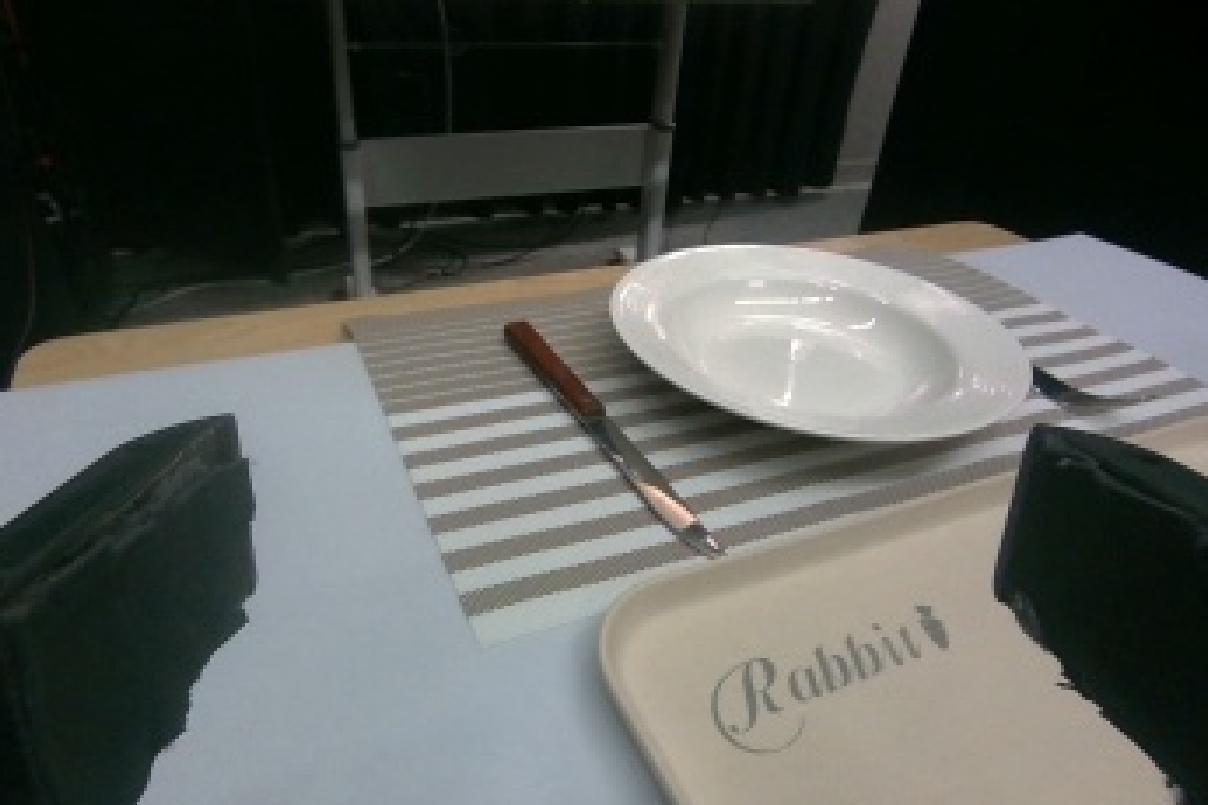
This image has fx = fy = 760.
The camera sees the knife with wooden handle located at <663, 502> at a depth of thirteen inches.
